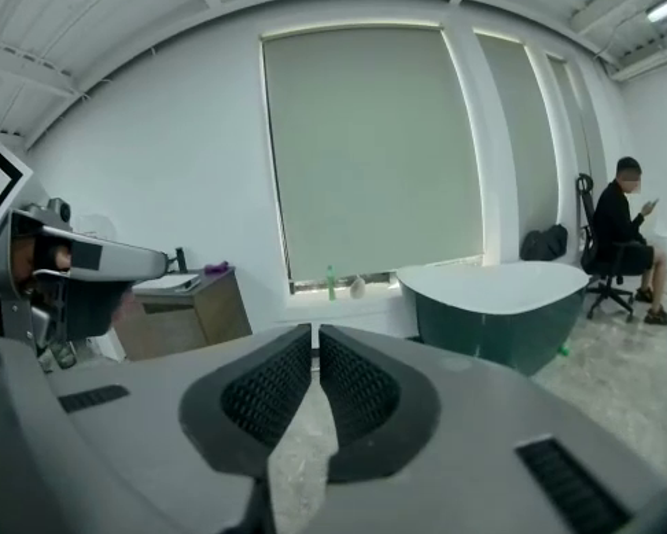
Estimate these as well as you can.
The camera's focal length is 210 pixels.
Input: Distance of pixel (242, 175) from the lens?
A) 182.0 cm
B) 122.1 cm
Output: B
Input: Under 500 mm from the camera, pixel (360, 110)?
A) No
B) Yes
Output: A
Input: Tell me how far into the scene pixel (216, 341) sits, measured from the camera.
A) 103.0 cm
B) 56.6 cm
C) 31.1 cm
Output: A
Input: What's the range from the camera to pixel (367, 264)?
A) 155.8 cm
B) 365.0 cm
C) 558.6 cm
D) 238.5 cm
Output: A
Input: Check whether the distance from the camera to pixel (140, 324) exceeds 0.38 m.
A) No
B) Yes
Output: B
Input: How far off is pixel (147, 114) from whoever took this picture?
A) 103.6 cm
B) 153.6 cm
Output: A
